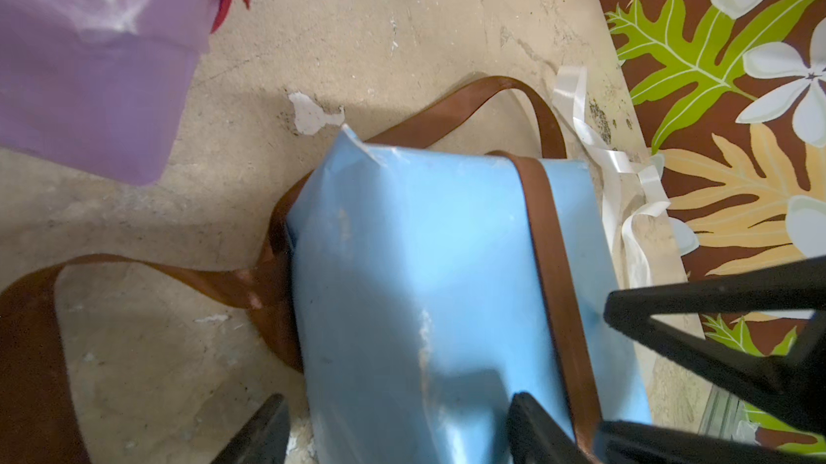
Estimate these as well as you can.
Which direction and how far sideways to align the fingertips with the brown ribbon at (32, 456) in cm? 10.2 centimeters to the left
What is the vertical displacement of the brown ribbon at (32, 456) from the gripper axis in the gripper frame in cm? 0.6 centimeters down
